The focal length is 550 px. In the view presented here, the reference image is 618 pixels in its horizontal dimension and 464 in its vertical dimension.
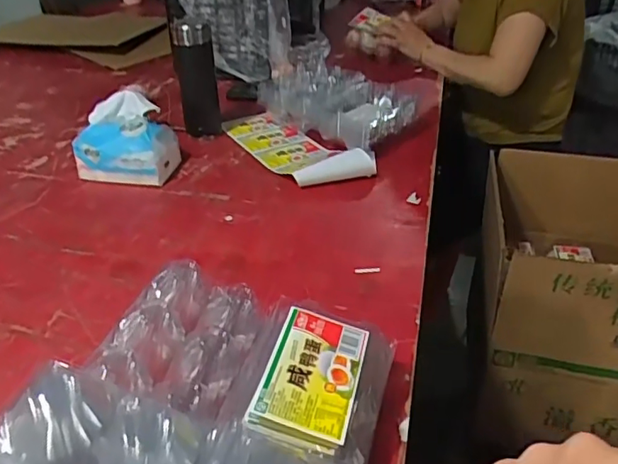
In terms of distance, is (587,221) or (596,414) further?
(587,221)

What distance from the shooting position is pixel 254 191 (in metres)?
0.823

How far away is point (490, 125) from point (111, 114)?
0.941m

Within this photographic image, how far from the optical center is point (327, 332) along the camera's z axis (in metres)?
0.463

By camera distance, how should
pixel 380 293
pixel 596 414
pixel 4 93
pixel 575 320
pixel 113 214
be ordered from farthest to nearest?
pixel 4 93, pixel 596 414, pixel 575 320, pixel 113 214, pixel 380 293

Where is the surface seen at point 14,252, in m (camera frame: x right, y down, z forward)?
(-0.377, 0.027, 0.703)

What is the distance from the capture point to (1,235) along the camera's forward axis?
0.736 meters

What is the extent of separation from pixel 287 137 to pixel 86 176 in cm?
35.6

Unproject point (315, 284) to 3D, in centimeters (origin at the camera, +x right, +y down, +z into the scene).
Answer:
(0.8, 6.0, 62.8)

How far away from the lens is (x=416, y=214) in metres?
0.779

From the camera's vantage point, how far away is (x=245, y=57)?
1.316 metres

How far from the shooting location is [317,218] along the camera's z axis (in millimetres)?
748

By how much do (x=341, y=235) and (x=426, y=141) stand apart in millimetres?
354

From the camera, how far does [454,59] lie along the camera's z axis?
4.486 feet

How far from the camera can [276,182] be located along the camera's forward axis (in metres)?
0.850

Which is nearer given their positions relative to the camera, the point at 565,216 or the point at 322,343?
the point at 322,343

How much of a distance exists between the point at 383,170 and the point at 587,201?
67.9 cm

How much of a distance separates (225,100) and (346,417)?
0.967 meters

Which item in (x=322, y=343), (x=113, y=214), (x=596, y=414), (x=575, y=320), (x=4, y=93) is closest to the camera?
(x=322, y=343)

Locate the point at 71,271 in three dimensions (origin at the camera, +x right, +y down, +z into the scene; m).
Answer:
(-0.287, 0.047, 0.662)

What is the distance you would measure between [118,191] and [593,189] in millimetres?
1065

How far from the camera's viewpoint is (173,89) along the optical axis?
47.24 inches

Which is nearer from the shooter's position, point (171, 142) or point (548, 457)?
point (548, 457)
